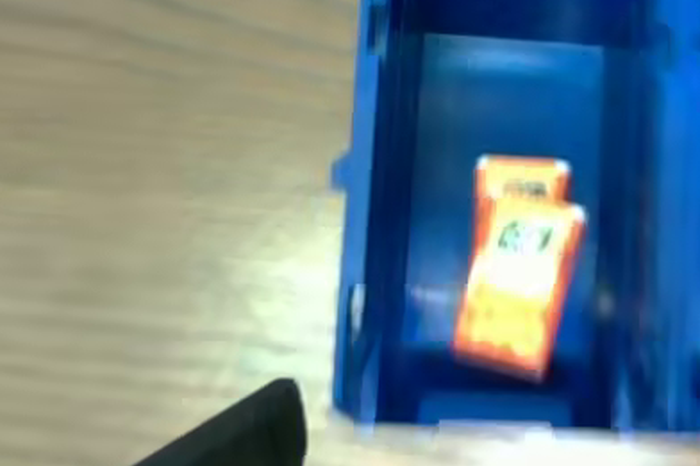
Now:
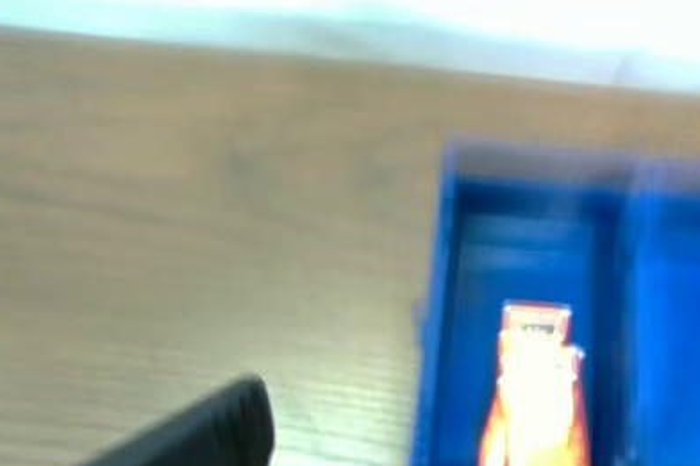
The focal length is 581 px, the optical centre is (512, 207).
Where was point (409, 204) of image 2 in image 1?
[354, 14]
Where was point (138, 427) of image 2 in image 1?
[32, 306]
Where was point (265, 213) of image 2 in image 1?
[161, 31]
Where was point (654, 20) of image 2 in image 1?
out of view
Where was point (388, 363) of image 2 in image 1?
[336, 223]
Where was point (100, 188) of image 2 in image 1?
out of view
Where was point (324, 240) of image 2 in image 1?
[243, 66]
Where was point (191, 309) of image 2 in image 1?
[79, 161]
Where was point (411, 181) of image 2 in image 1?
out of view
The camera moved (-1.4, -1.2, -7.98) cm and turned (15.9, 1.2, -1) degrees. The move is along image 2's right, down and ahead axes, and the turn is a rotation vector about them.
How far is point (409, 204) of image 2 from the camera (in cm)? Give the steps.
Match in image 1: (354, 14)
Lens distortion: small
Corrected for the turn = (354, 14) rotated by (-15.9, -1.2, 1) degrees = (351, 179)
Parallax in x = 351 - 409 = -58 px
Pixels from centre = 351 - 512 = -161 px
Depth = (focal length * move right - pixels from centre * move ahead) / parallax = (581 * (-1.4) - (-161) * (-7.98)) / (-58) = (-813.4 - 1284.78) / (-58) = -2098.18 / (-58) = 36.2 cm
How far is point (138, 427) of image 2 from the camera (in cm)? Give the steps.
Match in image 1: (32, 306)
Lens distortion: small
Corrected for the turn = (32, 306) rotated by (-15.9, -1.2, 1) degrees = (-38, 479)
Parallax in x = -38 - 138 = -176 px
Pixels from centre = -38 - 512 = -550 px
Depth = (focal length * move right - pixels from centre * move ahead) / parallax = (581 * (-1.4) - (-550) * (-7.98)) / (-176) = (-813.4 - 4389) / (-176) = -5202.4 / (-176) = 29.6 cm
